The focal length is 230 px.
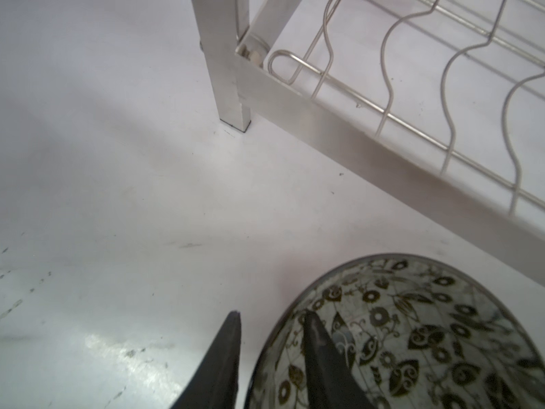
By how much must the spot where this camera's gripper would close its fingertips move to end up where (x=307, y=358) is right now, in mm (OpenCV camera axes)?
(13, 7, -8)

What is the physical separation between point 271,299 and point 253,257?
1.00 inches

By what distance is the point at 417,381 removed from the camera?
0.383 ft

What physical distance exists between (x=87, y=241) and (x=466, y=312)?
0.196 m

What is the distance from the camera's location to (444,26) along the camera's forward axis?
17.1cm

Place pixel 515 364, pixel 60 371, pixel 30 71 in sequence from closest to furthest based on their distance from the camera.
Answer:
pixel 515 364 → pixel 60 371 → pixel 30 71

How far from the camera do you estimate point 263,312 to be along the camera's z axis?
0.452 ft

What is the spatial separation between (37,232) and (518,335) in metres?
0.238

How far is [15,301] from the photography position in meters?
0.128

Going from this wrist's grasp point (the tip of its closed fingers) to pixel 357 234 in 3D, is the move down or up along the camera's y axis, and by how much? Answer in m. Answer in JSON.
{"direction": "up", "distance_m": 0.029}

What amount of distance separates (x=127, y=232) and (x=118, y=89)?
0.092m

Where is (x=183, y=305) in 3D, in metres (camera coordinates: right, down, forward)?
(-0.052, 0.054, 0.135)

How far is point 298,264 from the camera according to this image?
14.4 cm

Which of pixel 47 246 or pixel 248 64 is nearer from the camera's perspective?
pixel 248 64

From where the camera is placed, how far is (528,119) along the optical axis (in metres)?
0.162

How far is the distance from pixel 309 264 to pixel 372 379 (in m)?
0.062

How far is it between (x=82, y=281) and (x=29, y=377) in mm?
48

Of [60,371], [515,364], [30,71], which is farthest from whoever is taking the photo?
[30,71]

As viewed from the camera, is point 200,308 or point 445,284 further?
point 200,308

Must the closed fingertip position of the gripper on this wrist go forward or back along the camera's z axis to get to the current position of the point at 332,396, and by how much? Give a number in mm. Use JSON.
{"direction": "back", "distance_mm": 37}

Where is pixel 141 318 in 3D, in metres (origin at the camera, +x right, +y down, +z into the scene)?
(-0.074, 0.060, 0.132)

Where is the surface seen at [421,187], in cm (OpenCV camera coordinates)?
(6.4, -0.7, 9.9)

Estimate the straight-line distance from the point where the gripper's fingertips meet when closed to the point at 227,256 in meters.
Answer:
0.055

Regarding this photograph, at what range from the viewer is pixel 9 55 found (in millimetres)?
151

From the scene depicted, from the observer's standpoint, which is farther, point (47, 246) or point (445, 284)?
point (47, 246)

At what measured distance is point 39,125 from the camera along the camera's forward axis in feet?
0.475

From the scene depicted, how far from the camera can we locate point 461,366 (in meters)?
0.106
